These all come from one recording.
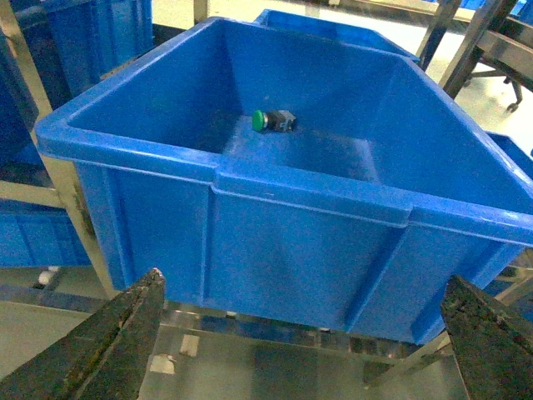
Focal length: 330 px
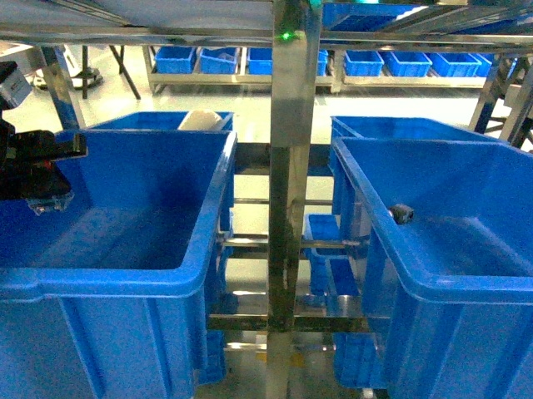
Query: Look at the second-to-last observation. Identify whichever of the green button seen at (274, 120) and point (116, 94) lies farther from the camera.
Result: green button seen at (274, 120)
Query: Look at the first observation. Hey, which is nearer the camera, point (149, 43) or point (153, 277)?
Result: point (153, 277)
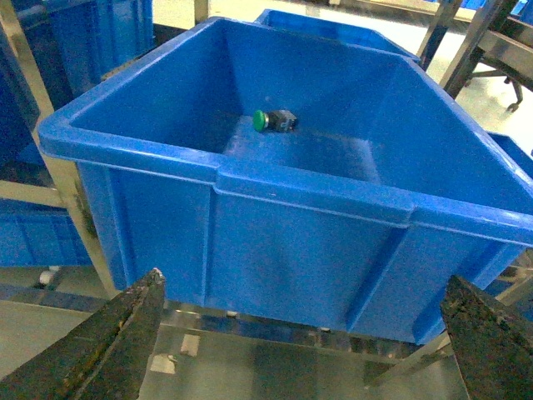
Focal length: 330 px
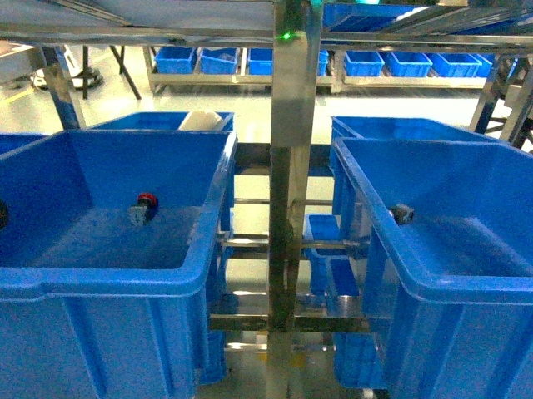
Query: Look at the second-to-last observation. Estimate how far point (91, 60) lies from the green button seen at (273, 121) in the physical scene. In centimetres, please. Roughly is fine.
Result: 34
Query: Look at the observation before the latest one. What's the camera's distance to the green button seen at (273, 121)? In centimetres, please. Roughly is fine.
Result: 62
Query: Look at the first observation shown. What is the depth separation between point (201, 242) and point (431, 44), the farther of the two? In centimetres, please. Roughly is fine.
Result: 54
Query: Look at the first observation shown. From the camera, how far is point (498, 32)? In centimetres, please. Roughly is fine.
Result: 76
